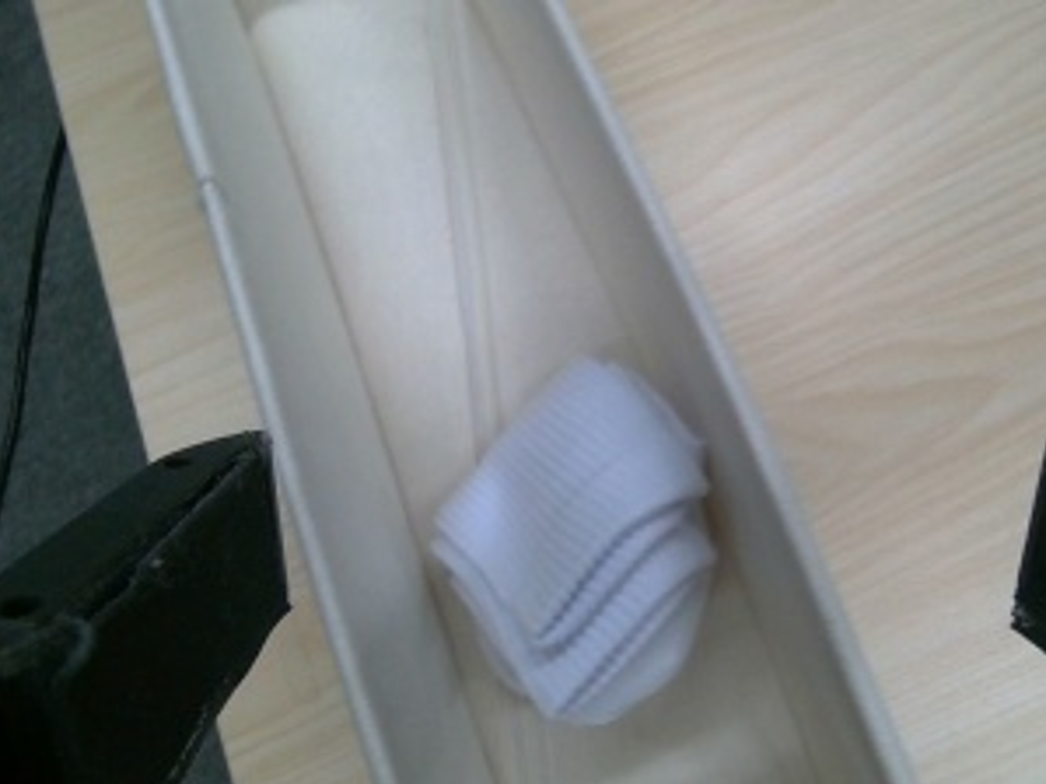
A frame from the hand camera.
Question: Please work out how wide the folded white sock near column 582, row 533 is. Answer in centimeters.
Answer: It's about 8.4 centimeters across.

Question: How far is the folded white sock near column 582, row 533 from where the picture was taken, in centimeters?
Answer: 20.6 centimeters or so.

